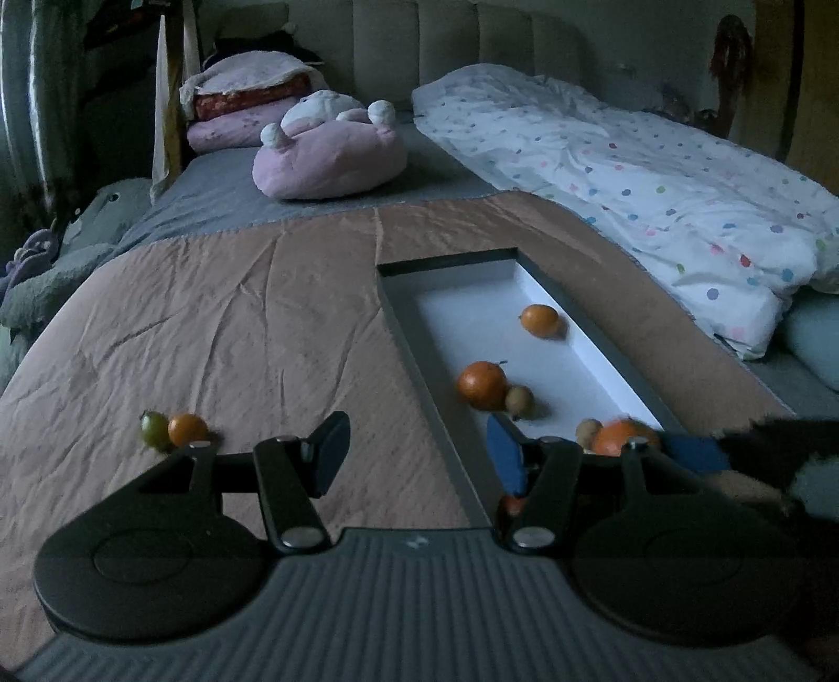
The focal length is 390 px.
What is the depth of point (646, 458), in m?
0.083
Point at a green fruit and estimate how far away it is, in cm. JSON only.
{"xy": [153, 429], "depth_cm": 26.3}
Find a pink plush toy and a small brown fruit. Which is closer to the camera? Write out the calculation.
Pink plush toy: pixel (330, 152), depth ≈ 61.4 cm
Small brown fruit: pixel (518, 401), depth ≈ 29.6 cm
Comparison: 29.6 < 61.4
Closer: small brown fruit
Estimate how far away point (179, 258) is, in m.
0.502
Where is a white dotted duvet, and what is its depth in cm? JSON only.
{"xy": [655, 183], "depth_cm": 56.1}
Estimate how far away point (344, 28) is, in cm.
142.3
